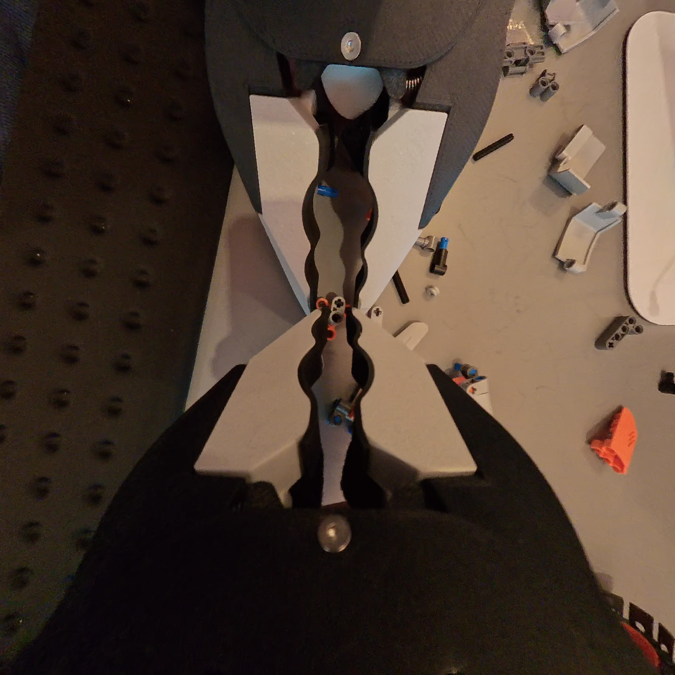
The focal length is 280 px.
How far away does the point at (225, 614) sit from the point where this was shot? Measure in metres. approx. 0.041 m
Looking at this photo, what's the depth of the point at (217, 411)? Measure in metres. approx. 0.077 m
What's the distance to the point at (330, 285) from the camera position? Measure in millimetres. approx. 177 mm
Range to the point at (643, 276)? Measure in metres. approx. 0.203 m
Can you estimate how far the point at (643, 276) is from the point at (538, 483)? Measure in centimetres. approx. 23.8 cm
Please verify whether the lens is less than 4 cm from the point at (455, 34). no
